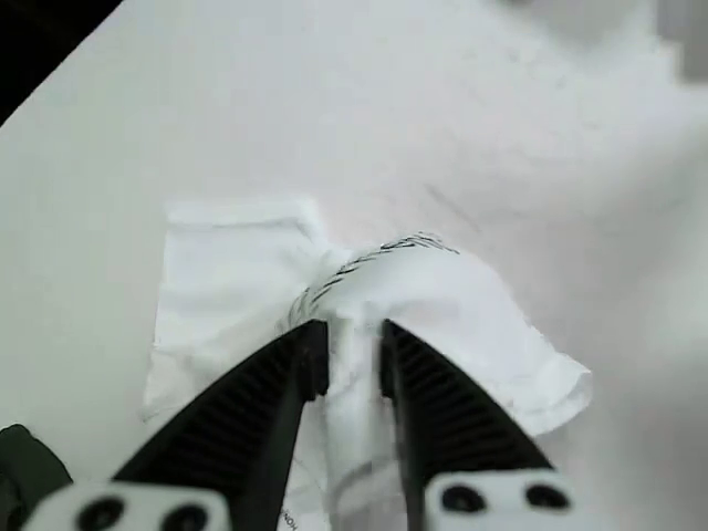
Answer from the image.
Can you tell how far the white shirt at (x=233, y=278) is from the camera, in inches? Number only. 13.6
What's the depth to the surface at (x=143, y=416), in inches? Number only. 13.7
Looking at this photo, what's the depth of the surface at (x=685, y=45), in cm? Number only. 28.8
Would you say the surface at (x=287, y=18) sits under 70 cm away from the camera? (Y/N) Y
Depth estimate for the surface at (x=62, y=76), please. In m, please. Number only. 0.424
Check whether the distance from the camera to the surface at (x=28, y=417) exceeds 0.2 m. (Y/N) Y
